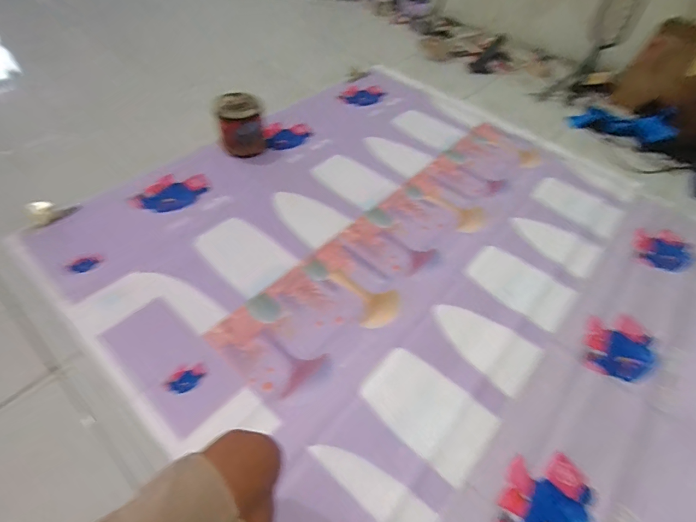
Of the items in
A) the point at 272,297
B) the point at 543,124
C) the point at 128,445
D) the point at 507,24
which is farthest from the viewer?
the point at 507,24

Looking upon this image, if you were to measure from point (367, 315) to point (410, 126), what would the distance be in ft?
3.08

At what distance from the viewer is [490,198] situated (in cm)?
119.9

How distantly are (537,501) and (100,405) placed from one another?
2.751ft

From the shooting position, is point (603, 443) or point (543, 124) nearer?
point (603, 443)

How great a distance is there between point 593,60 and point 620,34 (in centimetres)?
18.7

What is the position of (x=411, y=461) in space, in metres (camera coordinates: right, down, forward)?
(0.120, 0.378, 0.707)

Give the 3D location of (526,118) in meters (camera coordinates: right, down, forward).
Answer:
(0.751, -0.599, 1.570)

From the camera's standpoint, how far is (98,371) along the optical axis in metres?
0.76

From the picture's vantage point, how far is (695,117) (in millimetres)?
1441

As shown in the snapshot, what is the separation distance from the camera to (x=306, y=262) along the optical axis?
0.98 metres

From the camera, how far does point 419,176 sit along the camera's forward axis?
1204 mm

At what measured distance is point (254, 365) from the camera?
795 millimetres

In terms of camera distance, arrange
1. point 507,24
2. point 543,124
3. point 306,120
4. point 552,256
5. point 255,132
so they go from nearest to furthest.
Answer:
point 552,256 < point 255,132 < point 306,120 < point 543,124 < point 507,24

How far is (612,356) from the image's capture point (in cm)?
86.2

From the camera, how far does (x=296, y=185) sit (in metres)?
1.23

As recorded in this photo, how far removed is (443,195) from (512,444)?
2.361ft

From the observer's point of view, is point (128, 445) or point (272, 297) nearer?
point (128, 445)

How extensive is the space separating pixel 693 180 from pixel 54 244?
6.623ft

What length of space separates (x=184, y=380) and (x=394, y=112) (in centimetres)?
126.0

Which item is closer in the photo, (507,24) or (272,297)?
(272,297)

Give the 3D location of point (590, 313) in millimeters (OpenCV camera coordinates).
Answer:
(609, 131, 939)

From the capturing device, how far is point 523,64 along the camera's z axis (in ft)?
5.92
